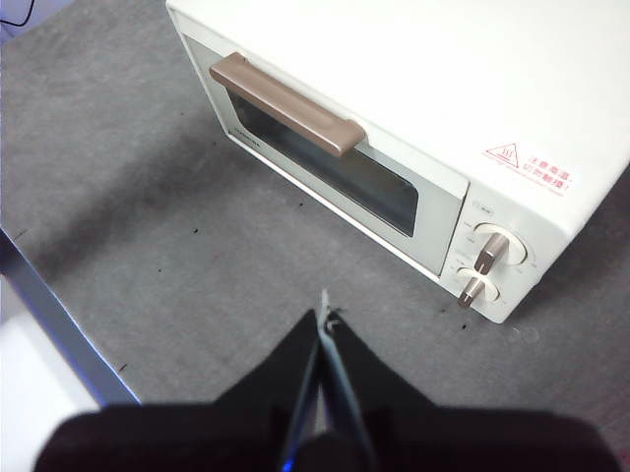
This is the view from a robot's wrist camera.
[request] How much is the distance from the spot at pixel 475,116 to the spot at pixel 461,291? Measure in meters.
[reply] around 0.167 meters
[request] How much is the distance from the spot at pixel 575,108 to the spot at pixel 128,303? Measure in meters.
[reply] around 0.435 meters
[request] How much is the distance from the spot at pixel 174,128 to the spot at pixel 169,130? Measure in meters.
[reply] around 0.007 meters
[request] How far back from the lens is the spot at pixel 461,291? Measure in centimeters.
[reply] around 38.9 centimeters
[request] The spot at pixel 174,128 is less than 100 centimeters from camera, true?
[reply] yes
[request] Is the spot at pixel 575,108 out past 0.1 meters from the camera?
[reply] yes
